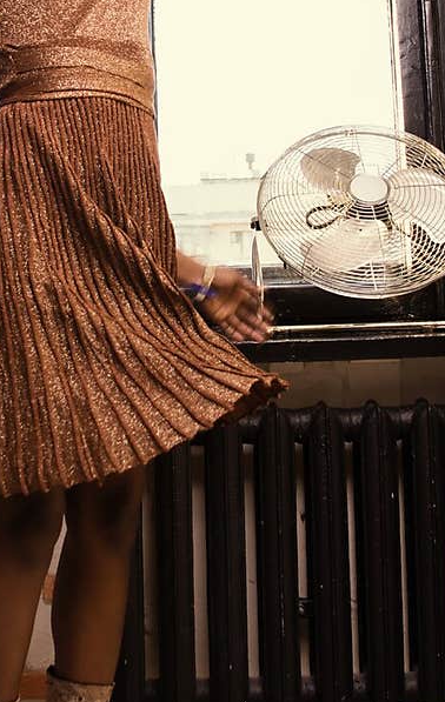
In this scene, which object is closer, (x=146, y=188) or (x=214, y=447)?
(x=146, y=188)

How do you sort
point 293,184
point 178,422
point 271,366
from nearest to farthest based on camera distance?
point 178,422 → point 293,184 → point 271,366

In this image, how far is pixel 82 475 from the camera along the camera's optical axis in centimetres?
135

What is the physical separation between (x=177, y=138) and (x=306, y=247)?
53 centimetres

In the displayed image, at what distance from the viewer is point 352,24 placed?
2245 mm

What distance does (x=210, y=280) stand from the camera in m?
1.50

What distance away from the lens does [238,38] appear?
2216 millimetres

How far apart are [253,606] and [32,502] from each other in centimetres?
77

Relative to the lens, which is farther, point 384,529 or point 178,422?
point 384,529

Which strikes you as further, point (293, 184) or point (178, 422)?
point (293, 184)

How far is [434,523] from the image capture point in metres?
1.99

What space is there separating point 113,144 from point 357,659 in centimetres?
114

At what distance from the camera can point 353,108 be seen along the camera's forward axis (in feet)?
7.35

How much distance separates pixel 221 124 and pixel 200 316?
84cm

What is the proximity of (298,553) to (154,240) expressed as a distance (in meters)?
0.87

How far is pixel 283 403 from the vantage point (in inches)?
85.0

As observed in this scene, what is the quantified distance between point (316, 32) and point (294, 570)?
1.11 m

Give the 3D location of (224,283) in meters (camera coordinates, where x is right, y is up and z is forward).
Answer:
(0.00, 0.10, 1.49)

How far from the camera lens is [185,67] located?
2.21 metres

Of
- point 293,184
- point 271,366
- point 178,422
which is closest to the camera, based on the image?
point 178,422

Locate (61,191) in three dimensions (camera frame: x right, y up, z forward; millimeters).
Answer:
(-219, 219, 1418)

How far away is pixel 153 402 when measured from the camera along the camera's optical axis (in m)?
1.39

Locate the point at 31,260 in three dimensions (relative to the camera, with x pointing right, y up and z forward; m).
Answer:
(-0.26, 0.12, 1.40)
